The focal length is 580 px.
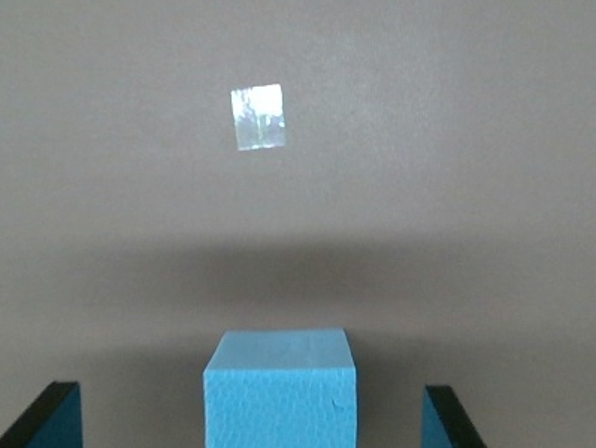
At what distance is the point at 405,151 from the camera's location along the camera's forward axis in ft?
0.907

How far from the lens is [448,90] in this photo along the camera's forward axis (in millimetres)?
272

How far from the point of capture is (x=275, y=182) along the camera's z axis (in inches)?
10.99

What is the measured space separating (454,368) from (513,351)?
0.029 meters

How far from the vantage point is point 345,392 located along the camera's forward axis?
0.723ft

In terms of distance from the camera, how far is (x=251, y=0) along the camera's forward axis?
0.267 metres

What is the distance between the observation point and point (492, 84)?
272 mm

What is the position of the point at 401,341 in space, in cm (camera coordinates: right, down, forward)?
(5.0, 5.7, 28.9)

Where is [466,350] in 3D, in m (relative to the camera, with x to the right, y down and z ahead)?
(0.082, 0.061, 0.289)

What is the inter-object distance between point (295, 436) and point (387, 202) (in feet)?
0.379

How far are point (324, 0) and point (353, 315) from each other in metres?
0.152

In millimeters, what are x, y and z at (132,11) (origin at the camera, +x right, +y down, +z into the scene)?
(-80, -102, 269)

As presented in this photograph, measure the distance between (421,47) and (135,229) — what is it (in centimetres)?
16.4

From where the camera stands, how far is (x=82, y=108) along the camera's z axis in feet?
0.903

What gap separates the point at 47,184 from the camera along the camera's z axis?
0.280 metres

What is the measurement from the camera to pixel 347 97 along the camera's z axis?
0.273 metres

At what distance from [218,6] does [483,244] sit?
0.171m

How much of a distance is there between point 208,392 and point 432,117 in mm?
159
